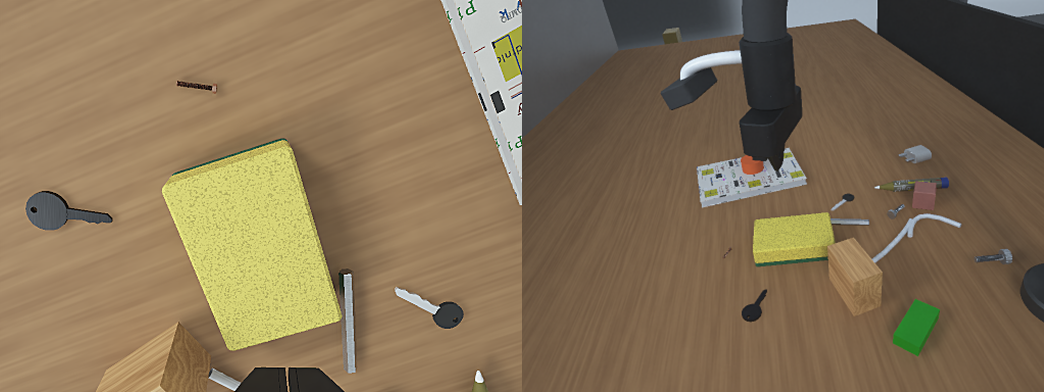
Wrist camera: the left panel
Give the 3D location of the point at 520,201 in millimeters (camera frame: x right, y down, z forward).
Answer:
(161, 3, 239)

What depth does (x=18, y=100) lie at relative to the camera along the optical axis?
21.5 centimetres

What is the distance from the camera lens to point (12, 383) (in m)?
0.274

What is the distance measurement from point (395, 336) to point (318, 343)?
0.178 ft

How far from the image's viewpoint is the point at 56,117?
0.218 meters

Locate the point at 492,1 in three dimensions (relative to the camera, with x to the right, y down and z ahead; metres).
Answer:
(0.116, -0.097, 0.193)

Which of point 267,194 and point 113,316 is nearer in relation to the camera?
point 267,194

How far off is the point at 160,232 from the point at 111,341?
0.090 meters

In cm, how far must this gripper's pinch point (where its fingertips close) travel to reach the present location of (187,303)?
14.9

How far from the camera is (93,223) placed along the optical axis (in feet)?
0.782

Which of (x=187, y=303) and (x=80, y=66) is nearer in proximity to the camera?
(x=80, y=66)

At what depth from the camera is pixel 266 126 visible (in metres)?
0.223

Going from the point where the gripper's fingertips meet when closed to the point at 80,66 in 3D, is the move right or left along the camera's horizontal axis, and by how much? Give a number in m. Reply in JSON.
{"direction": "left", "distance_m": 0.106}

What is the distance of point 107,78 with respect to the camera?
0.697 feet

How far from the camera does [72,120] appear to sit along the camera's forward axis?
0.219 metres

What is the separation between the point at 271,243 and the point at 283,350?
0.330ft

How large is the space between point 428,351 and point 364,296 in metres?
0.067

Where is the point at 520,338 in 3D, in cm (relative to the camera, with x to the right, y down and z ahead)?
(18.3, 10.0, 27.2)

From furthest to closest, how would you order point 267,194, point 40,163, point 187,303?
point 187,303 > point 40,163 > point 267,194

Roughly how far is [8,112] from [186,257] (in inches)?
5.16

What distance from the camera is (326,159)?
0.229 metres

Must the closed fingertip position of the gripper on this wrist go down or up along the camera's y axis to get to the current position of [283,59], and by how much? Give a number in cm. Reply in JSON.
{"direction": "up", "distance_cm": 12.9}

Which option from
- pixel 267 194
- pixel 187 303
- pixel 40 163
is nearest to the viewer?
pixel 267 194

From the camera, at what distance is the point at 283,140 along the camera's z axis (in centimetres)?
21.7

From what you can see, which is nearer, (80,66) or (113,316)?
(80,66)

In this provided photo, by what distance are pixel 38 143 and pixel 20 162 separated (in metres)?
0.017

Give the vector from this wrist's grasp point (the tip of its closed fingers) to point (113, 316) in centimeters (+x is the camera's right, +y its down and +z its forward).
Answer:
(-10.7, 2.6, 13.9)
